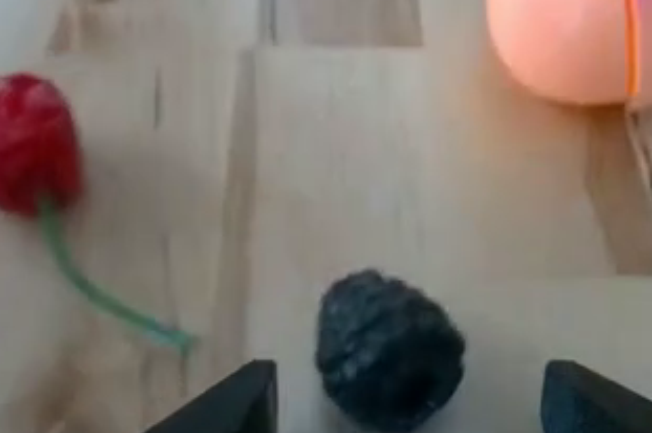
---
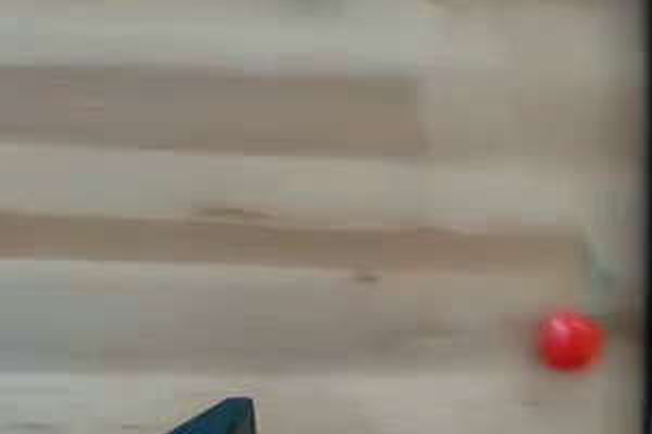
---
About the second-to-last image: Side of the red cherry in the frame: left.
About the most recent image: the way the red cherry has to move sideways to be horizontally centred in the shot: left.
